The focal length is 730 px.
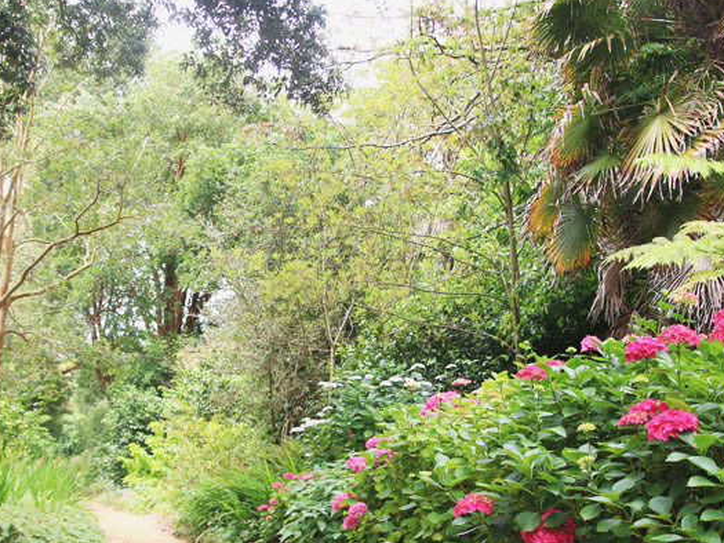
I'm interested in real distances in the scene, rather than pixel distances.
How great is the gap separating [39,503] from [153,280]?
12.0 meters

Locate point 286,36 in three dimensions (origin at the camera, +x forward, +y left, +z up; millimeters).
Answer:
(5228, 530, 1616)

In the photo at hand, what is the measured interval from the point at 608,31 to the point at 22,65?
13.9 feet

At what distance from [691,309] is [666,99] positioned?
1605mm

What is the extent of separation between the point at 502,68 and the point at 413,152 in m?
1.39

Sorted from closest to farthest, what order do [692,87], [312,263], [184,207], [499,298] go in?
[692,87] < [499,298] < [312,263] < [184,207]

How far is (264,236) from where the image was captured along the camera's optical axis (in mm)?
9997

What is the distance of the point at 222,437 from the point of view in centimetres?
859

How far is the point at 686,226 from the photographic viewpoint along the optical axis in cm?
430

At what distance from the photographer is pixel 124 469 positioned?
14.7m

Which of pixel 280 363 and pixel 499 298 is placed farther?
pixel 280 363

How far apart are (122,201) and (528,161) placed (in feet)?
19.3

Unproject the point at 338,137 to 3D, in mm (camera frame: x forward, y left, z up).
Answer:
(7942, 254, 1414)

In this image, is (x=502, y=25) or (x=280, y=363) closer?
(x=502, y=25)

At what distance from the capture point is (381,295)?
7.65 m

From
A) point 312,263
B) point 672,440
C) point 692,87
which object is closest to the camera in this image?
point 672,440

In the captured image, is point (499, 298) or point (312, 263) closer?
point (499, 298)

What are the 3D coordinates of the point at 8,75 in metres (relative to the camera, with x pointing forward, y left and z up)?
(4.95, 2.35, 1.30)

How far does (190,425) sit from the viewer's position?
30.6 ft

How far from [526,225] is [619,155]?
1.02 meters

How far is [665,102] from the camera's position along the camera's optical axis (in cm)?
573

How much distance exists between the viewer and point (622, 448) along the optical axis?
1982mm

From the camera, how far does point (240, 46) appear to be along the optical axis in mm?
5301
